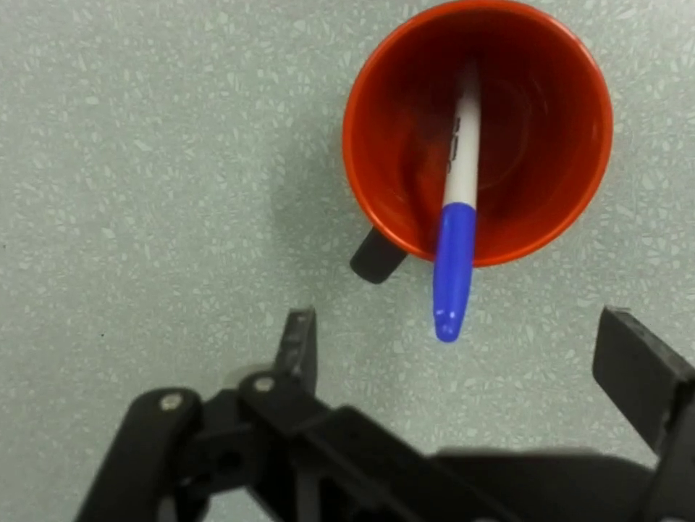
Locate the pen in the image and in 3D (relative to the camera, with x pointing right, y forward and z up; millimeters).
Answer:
(455, 253), at (36, 176, 3)

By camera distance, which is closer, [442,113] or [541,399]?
[442,113]

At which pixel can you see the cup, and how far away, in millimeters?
(541,167), 222 millimeters

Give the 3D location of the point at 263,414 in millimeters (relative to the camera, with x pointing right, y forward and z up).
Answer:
(-17, 106, -31)

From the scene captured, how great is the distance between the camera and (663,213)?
252mm

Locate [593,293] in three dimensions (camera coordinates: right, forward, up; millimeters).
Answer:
(124, 268, -16)

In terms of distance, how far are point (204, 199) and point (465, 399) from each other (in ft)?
0.600

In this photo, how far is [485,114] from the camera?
248 mm

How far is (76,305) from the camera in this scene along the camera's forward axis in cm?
32.8

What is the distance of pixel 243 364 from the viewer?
1.043ft

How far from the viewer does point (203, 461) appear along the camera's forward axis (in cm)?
11.0

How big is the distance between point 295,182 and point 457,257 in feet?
0.426

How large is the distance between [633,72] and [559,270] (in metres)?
0.096

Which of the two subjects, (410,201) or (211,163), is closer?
(410,201)

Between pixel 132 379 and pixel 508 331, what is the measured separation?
23.1 centimetres

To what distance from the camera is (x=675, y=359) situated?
0.414 feet

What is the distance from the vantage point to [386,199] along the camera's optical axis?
0.214 meters

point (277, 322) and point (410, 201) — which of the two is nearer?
point (410, 201)

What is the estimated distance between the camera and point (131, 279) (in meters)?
0.316
